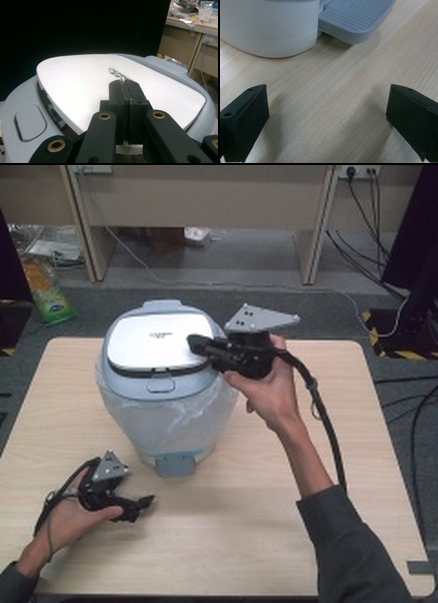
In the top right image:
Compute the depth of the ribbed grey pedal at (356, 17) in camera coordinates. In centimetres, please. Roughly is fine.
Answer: 11
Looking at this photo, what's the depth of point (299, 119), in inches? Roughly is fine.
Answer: 4
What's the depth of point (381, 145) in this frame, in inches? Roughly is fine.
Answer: 4
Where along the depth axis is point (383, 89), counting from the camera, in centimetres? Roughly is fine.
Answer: 12
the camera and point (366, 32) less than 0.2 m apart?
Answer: yep
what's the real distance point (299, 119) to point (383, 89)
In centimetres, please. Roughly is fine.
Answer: 7
